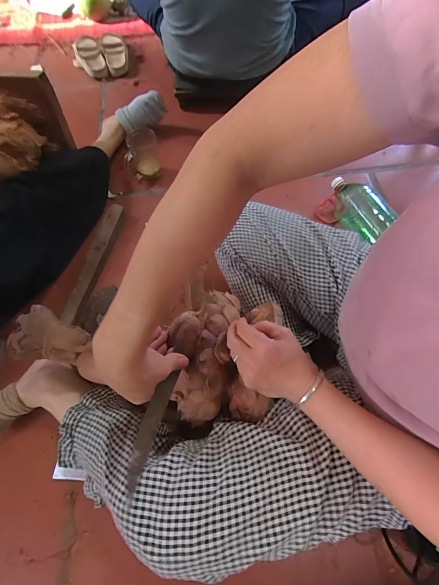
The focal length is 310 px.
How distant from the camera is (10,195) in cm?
61.7

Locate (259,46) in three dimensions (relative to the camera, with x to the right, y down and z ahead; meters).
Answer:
(0.100, -0.610, 0.761)

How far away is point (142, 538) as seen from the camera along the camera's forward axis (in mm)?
331

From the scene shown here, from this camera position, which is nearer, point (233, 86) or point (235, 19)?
point (235, 19)

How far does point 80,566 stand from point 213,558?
1.071ft

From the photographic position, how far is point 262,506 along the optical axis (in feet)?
1.11

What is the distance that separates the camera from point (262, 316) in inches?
18.92

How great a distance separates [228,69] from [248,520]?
95.8cm

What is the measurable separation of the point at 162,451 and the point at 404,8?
49.3 cm

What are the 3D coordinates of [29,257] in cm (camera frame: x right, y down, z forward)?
(-40.5, -7.5, 65.1)

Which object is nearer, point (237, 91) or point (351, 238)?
point (351, 238)

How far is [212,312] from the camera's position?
44.7 cm

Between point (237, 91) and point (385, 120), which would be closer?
point (385, 120)

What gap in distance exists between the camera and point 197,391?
1.359 ft

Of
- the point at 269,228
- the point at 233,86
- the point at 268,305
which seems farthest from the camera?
the point at 233,86

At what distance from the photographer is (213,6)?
0.72 meters

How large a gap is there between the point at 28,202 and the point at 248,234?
468 millimetres

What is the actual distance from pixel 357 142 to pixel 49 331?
482mm

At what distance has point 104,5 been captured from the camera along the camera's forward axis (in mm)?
1101

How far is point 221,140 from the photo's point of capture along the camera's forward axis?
0.24 metres

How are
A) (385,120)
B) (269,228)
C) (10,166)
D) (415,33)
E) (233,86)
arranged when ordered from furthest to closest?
1. (233,86)
2. (10,166)
3. (269,228)
4. (385,120)
5. (415,33)

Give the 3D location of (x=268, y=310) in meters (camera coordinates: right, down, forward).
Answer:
(0.077, 0.029, 0.486)

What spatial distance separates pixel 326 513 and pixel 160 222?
1.203 ft
